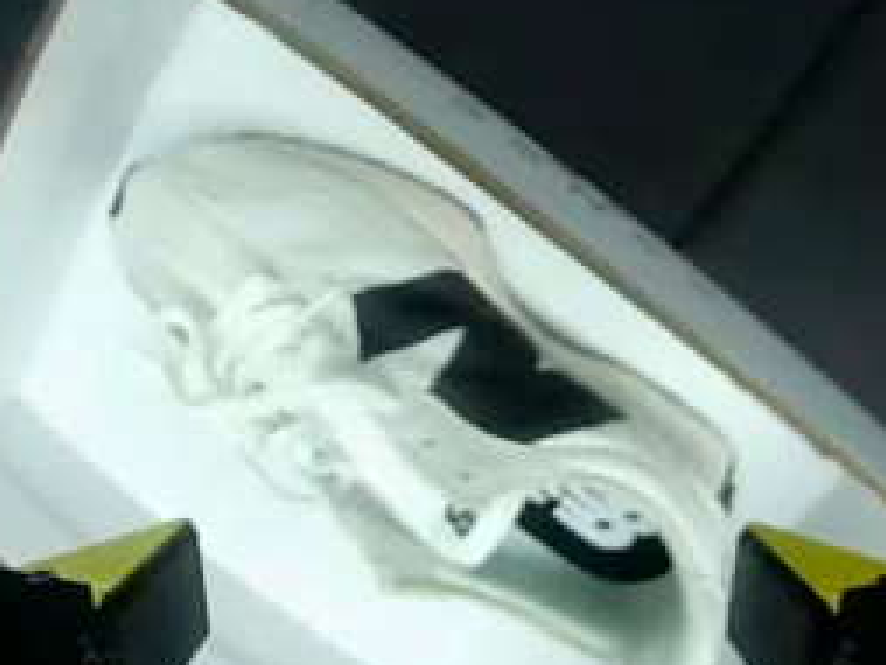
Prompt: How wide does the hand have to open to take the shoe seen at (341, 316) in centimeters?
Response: I'd say 9.9 cm.

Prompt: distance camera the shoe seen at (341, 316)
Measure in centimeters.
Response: The shoe seen at (341, 316) sits about 24.8 cm away.

